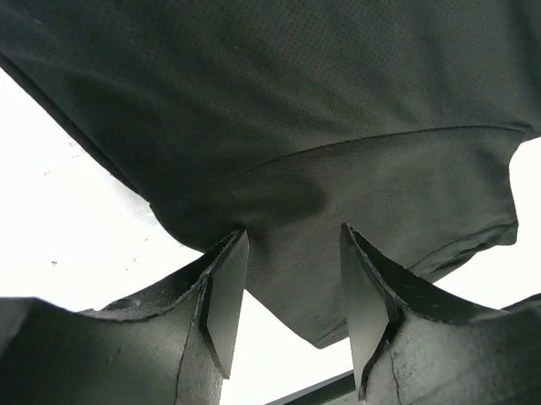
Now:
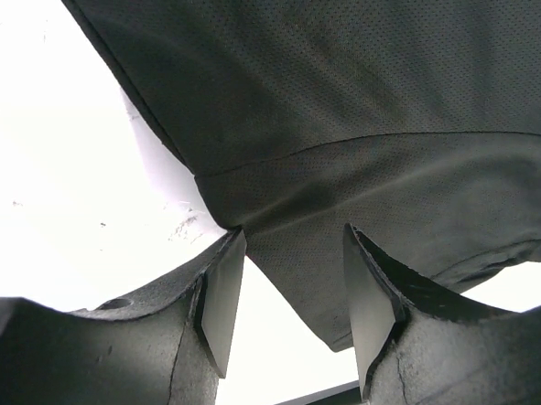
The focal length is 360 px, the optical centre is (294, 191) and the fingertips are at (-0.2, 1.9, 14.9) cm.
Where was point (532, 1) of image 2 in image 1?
[476, 0]
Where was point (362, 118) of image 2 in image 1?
[319, 129]
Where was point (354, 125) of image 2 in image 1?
[313, 136]
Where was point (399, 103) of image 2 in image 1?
[355, 112]
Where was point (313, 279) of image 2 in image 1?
[291, 284]
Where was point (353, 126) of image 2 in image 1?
[312, 137]
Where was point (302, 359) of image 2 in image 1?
[286, 359]
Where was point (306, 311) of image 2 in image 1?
[286, 314]
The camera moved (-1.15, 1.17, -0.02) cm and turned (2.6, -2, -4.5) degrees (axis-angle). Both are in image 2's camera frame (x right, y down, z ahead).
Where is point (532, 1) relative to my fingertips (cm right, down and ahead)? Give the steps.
Same point in image 1: (476, 0)
Lens distortion: small
Corrected for the turn = (476, 0) rotated by (-2.6, 2, 4.5) degrees = (502, 32)
Parallax in y = 32 - 1 = 31 px
Pixels from centre = 32 - 191 = -159 px
Depth = (focal length * move down - pixels from centre * move ahead) / parallax = (360 * 1.17 - (-159) * (-0.02)) / 31 = (421.2 - 3.18) / 31 = 418.02 / 31 = 13.5 cm
Right of the camera: about 9.0 cm
Down from the camera: about -7.3 cm
From the fingertips = (right, down, depth) - fingertips = (9.0, -7.3, 13.5) - (-0.2, 1.9, 14.9) = (9.2, -9.2, -1.4) cm
Would the fingertips close on that exact spot? no
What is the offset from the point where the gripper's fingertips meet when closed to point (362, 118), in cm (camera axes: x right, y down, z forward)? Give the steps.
Same point in image 1: (319, 129)
Lens distortion: small
Corrected for the turn = (319, 129) rotated by (-2.6, 2, 4.5) degrees = (336, 148)
Parallax in y = 148 - 118 = 30 px
Pixels from centre = 148 - 191 = -43 px
Depth = (focal length * move down - pixels from centre * move ahead) / parallax = (360 * 1.17 - (-43) * (-0.02)) / 30 = (421.2 - 0.86) / 30 = 420.34 / 30 = 14.0 cm
Right of the camera = (x - centre x) * depth / focal length = (362 - 294) * 14.0 / 360 = 2.6 cm
Down from the camera = (y - centre y) * depth / focal length = (118 - 191) * 14.0 / 360 = -2.8 cm
From the fingertips = (right, down, depth) - fingertips = (2.6, -2.8, 14.0) - (-0.2, 1.9, 14.9) = (2.8, -4.7, -0.9) cm
Would the fingertips close on that exact spot? no
